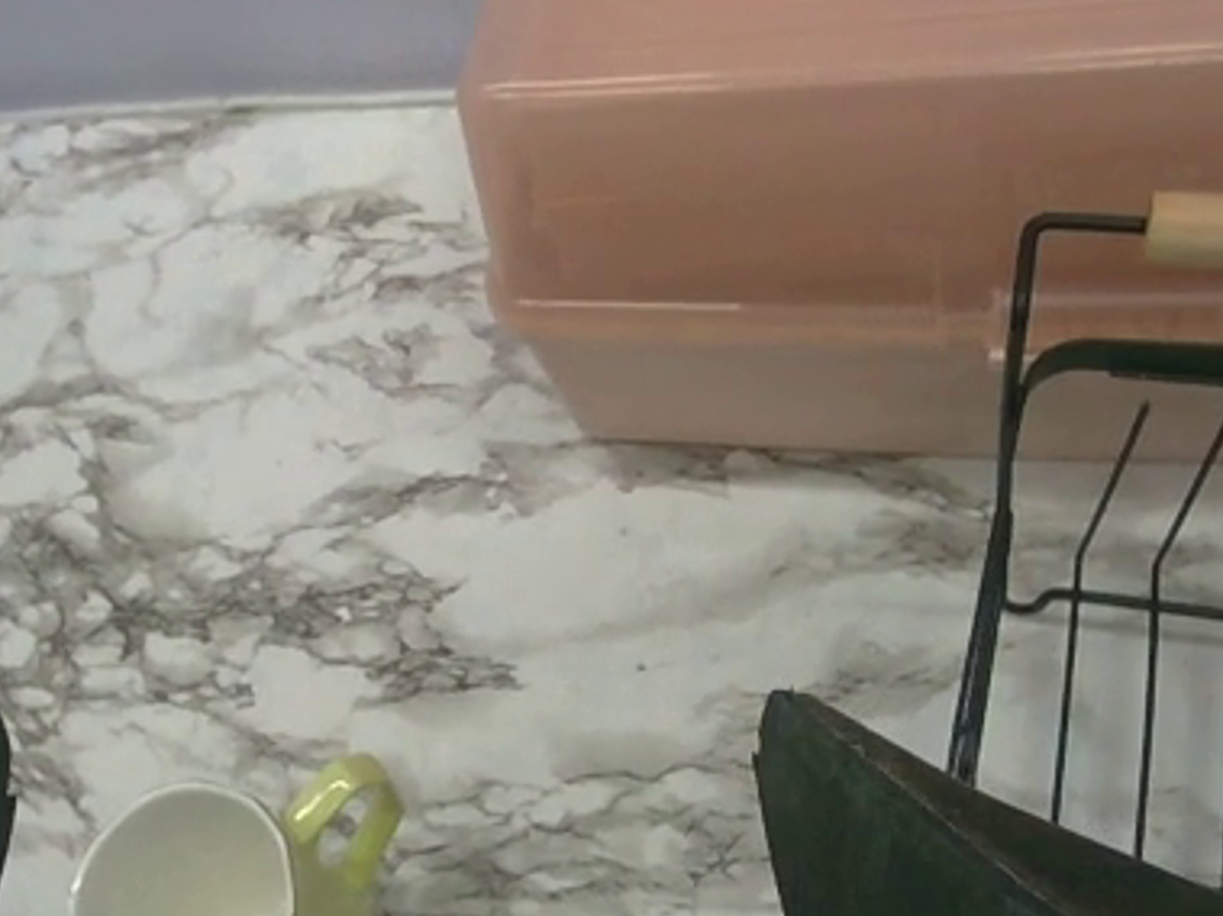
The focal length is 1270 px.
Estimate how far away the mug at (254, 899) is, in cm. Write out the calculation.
Real span ≈ 10.9 cm
Opposite edges: (72, 899), (372, 899)
Span in the image = 372 - 72 = 300 px
Distance = focal length · real span / span in the image = 1270 · 10.9 / 300 = 46.1 cm
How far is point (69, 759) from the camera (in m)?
0.583
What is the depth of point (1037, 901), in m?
0.084
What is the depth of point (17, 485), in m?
0.667
